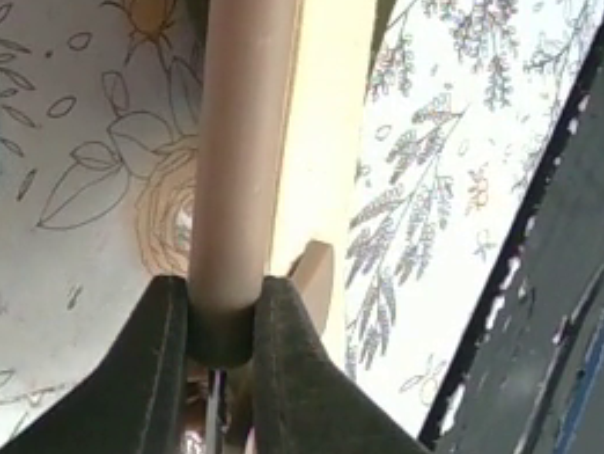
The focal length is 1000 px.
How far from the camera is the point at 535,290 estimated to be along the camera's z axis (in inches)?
13.60

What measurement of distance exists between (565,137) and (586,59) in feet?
0.112

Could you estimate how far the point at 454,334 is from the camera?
31.9 cm

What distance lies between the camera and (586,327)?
36.8cm

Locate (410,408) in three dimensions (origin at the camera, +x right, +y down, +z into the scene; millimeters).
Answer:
(32, 54, 306)

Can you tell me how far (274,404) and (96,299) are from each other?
5.54 inches

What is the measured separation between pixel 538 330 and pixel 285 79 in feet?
0.811

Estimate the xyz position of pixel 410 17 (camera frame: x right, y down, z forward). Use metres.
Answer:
(0.032, -0.062, 0.294)

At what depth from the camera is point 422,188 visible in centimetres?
30.4

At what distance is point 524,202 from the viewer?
0.341 metres

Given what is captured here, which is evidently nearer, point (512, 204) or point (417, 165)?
point (417, 165)

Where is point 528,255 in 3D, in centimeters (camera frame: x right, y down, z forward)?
(7.5, 0.9, 34.1)

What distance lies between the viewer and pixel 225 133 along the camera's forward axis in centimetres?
12.1

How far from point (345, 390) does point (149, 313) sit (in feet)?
0.111

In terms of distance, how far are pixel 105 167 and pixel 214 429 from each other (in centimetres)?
10.8

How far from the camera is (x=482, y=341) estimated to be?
1.074ft

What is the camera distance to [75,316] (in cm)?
22.4

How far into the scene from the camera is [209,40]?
0.118m

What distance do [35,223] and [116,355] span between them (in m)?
0.116
